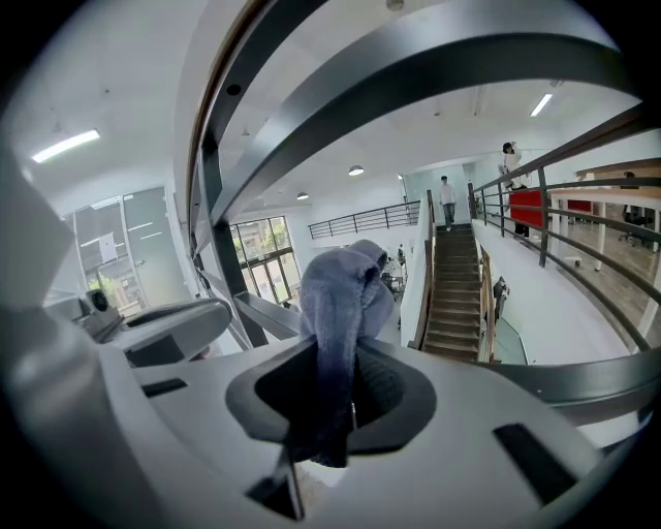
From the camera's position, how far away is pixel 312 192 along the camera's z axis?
7894 millimetres

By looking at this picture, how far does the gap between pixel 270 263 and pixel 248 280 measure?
4.452 feet

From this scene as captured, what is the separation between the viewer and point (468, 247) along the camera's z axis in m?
3.674

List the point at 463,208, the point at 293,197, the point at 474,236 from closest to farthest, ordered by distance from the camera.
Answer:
the point at 474,236, the point at 463,208, the point at 293,197

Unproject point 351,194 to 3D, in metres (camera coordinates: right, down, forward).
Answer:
(0.920, -3.061, 6.864)

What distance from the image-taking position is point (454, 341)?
263.3 centimetres

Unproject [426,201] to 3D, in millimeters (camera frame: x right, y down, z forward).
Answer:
(2965, -1856, 4311)

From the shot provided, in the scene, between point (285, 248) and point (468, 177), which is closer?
point (468, 177)

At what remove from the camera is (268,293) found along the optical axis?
736.6 cm

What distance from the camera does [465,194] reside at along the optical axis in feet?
16.355

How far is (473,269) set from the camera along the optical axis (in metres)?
3.258

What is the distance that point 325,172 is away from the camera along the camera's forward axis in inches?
267.51

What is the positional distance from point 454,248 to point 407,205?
244.5cm

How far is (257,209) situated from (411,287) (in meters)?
6.576

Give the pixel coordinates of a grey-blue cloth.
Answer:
(346, 294)

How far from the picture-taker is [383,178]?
573.0 centimetres

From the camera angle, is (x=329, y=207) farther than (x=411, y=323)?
Yes

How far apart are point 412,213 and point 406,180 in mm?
2181
